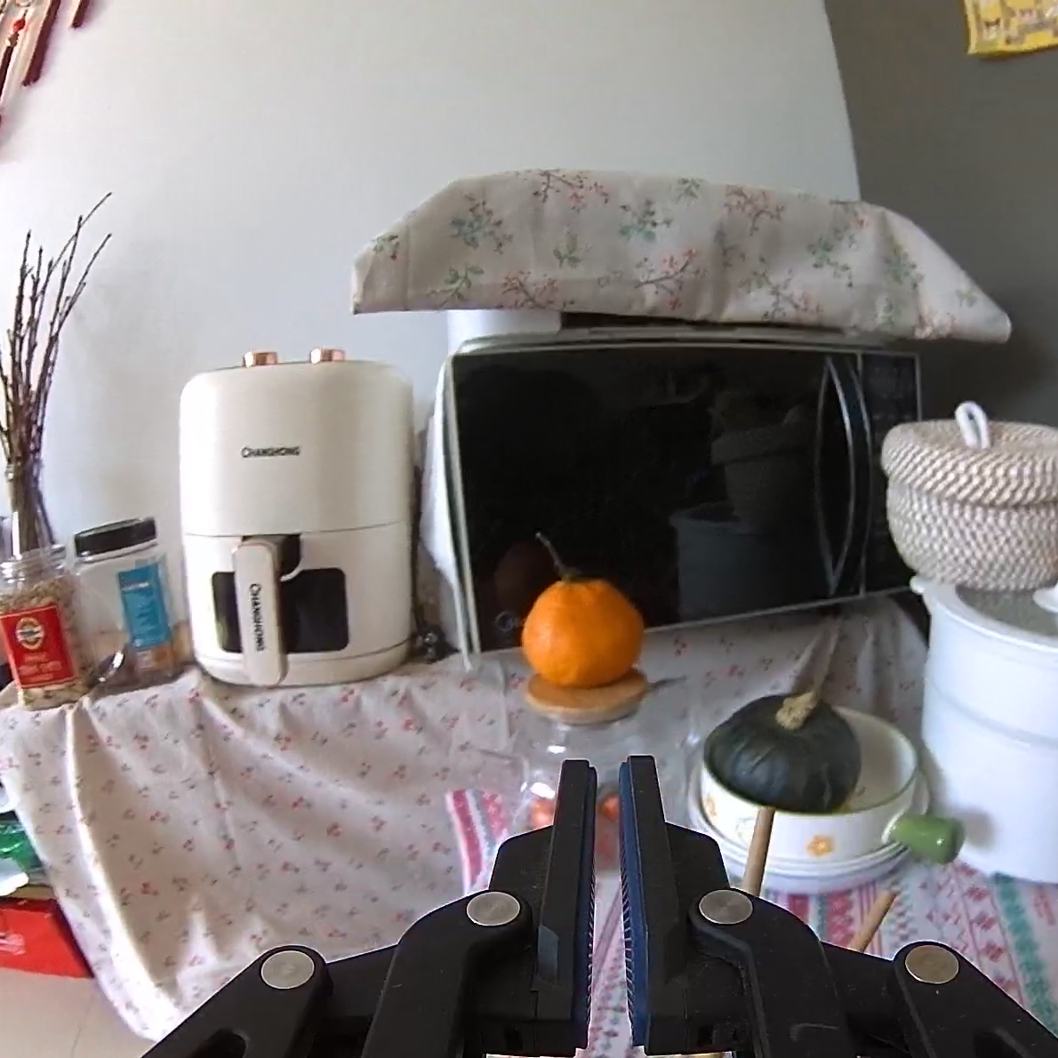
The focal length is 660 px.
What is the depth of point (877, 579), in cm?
63.6
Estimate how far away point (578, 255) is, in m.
0.458
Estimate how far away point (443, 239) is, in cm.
41.3
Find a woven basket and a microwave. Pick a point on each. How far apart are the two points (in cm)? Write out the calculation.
Woven basket: pixel (987, 499), depth ≈ 38.3 cm
Microwave: pixel (705, 471), depth ≈ 56.5 cm
Offset across the image ≈ 17.3 cm
Depth offset = 56.5 - 38.3 = 18.2 cm
Straight-line distance = √(offset across the image² + depth offset²) = √(17.3² + 18.2²) = 25.1 cm
